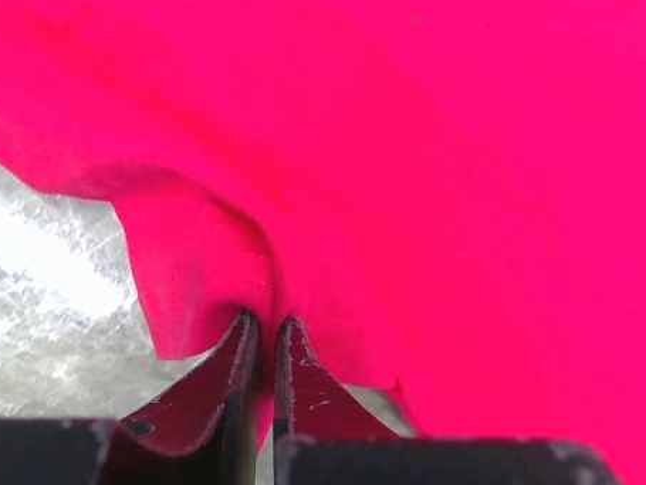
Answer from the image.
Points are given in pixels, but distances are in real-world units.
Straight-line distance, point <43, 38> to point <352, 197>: twelve centimetres.
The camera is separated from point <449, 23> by twenty-three centimetres.
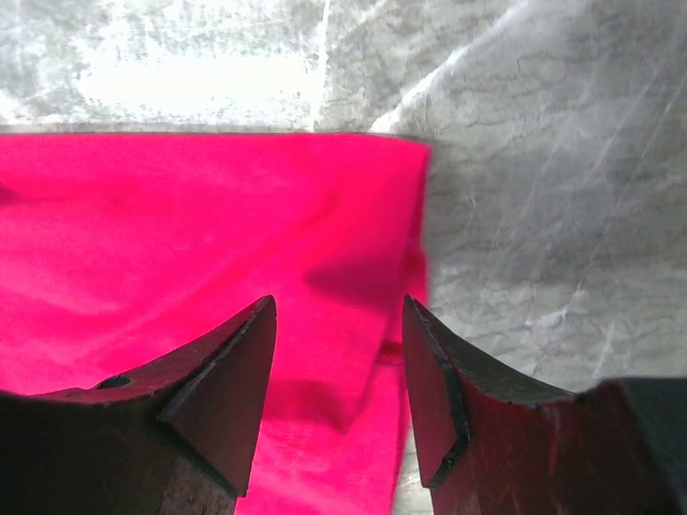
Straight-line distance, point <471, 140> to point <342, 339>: ten centimetres.
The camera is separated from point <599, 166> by fifteen centimetres.
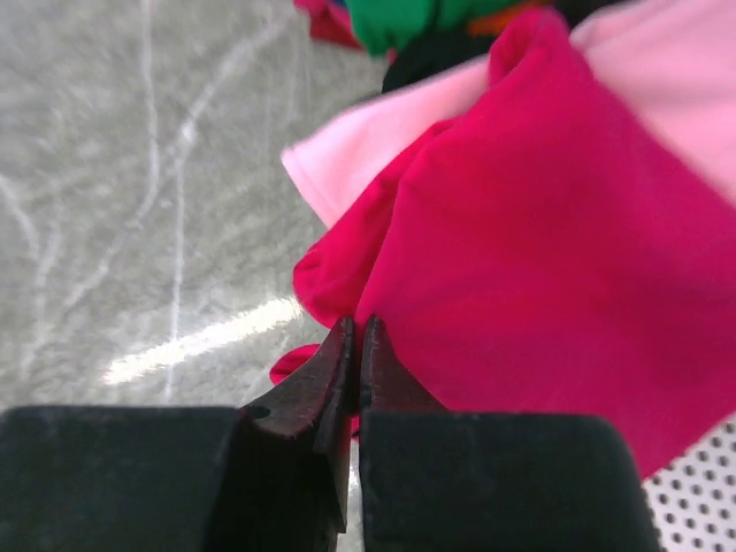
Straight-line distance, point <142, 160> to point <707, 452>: forty-three centimetres.
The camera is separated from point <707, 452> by twenty-eight centimetres.
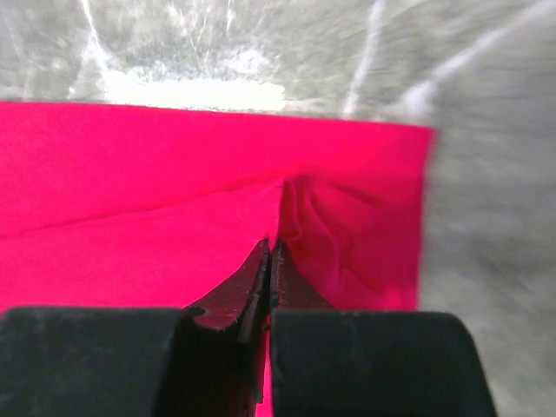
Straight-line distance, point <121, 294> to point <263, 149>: twelve centimetres.
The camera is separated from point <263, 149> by sixteen centimetres.
